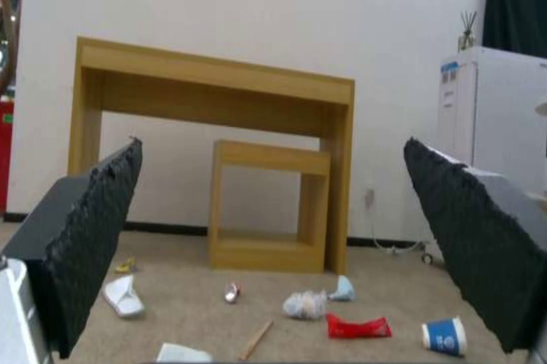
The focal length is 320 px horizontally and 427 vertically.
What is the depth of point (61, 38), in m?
1.99
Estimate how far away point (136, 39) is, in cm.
206.9
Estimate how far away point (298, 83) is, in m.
1.60
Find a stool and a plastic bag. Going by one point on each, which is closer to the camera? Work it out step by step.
Stool: pixel (235, 250), depth ≈ 154.7 cm
Plastic bag: pixel (306, 304), depth ≈ 112.3 cm
Comparison: 112.3 < 154.7
Answer: plastic bag
